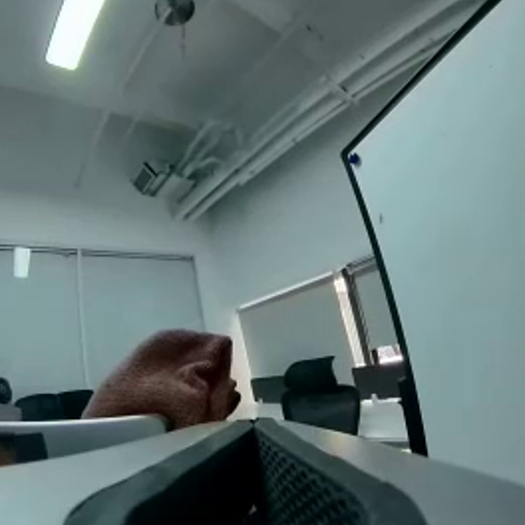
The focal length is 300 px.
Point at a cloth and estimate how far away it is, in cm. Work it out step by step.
Position in the image: (166, 374)
Endpoints: (113, 371), (236, 385)
Size in the image = √((236 - 113)² + (385 - 371)²) = 124 px
True size ≈ 7.8 cm
Depth = focal length × true size / size in the image = 300 × 7.8 / 124 = 18.9 cm
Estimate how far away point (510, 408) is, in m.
0.393
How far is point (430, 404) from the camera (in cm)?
54.8
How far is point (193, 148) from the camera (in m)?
2.660
